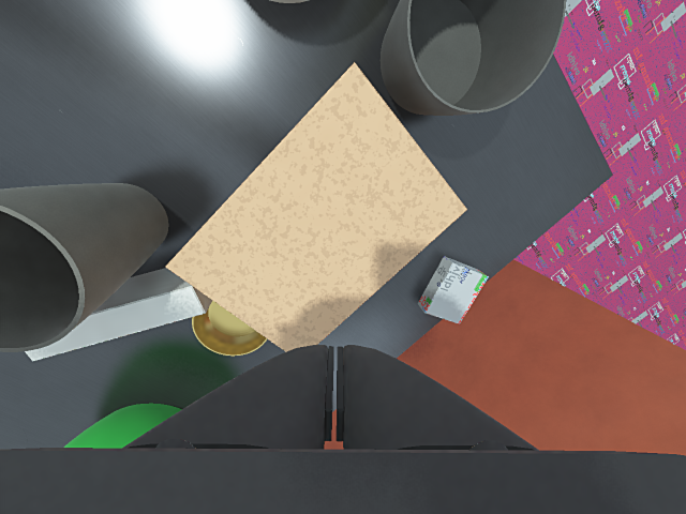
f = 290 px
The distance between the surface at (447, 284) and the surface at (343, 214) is 5.2 inches.
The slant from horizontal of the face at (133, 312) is 0 degrees.
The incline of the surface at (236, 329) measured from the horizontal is 0 degrees.
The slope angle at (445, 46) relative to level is 0 degrees.
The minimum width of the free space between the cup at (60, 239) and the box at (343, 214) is 0.7 inches.
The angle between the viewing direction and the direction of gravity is 22 degrees.
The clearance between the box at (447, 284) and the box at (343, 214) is 2.2 inches.
